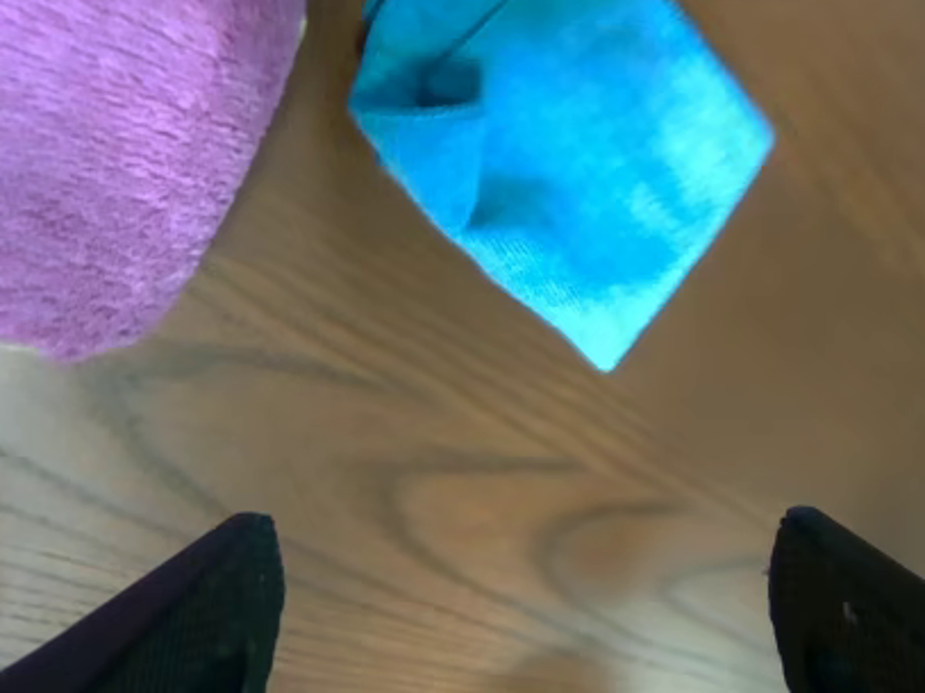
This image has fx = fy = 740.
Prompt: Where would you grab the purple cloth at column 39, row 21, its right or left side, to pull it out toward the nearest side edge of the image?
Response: left

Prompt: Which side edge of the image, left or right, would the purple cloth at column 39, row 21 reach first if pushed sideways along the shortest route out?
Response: left

